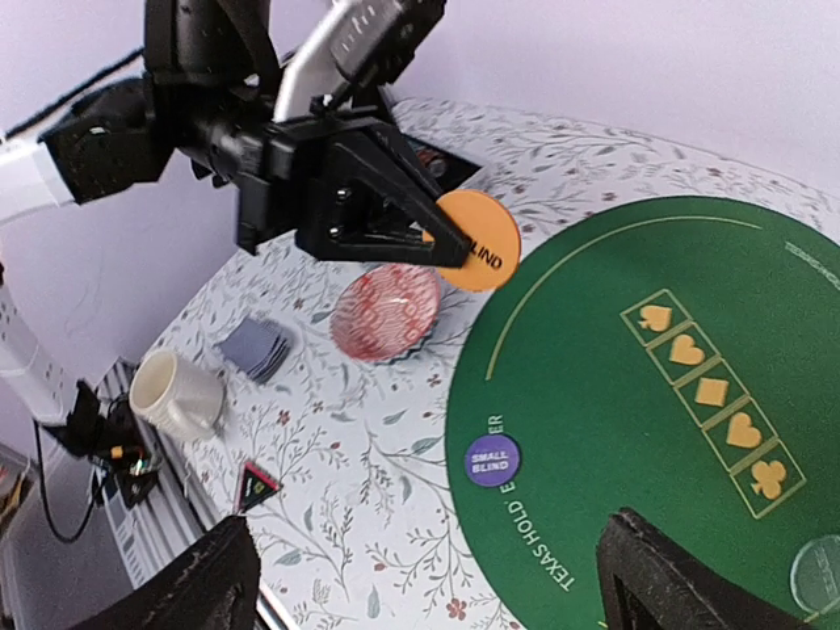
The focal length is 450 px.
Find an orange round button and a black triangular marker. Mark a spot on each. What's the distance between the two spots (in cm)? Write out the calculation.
Orange round button: at (477, 213), depth: about 19.4 cm
Black triangular marker: at (257, 484), depth: about 42.6 cm
Difference across the image: about 29.9 cm
Depth difference = 42.6 - 19.4 = 23.2 cm
Total distance = sqrt(difference across the image^2 + depth difference^2) = sqrt(29.9^2 + 23.2^2) = 37.8 cm
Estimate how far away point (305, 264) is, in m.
0.622
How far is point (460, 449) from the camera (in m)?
0.380
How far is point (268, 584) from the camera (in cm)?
36.2
